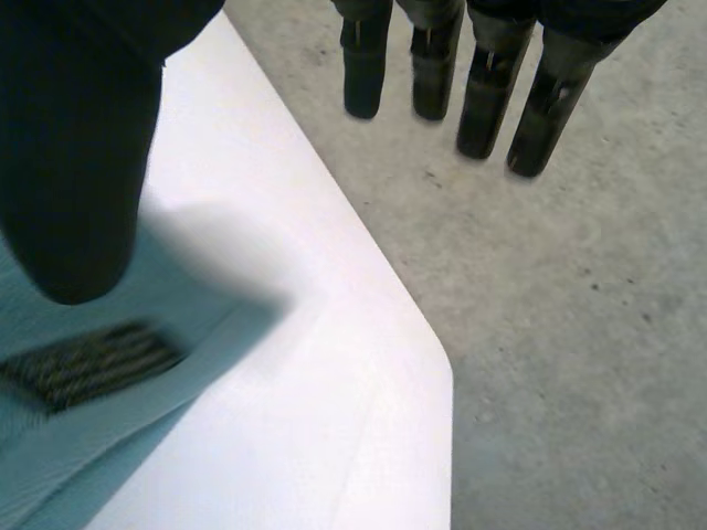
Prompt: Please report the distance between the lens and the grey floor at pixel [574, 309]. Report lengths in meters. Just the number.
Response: 0.561

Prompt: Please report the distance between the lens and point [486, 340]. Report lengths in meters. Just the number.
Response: 0.601

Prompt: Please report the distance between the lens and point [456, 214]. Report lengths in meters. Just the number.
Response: 0.560

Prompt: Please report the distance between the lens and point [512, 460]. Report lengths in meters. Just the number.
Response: 0.645

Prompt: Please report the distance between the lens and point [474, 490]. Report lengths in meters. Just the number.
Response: 0.677

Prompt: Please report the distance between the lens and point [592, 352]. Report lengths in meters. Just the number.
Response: 0.571

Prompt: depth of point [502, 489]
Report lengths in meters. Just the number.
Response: 0.664

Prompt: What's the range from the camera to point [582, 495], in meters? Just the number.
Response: 0.634

